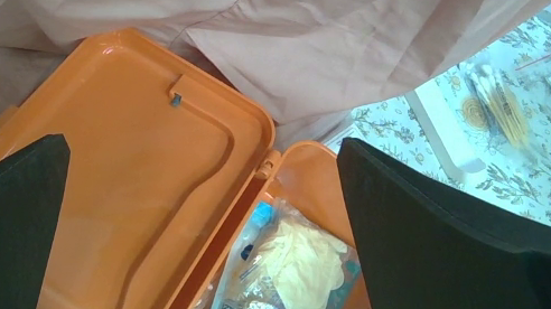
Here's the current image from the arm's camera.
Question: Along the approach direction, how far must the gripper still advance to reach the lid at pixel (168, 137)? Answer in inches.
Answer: For the fingertips to be even with the lid at pixel (168, 137), the arm must advance 4.5 inches.

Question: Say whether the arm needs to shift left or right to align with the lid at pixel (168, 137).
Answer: Horizontally, the lid at pixel (168, 137) is offset from the gripper to the left.

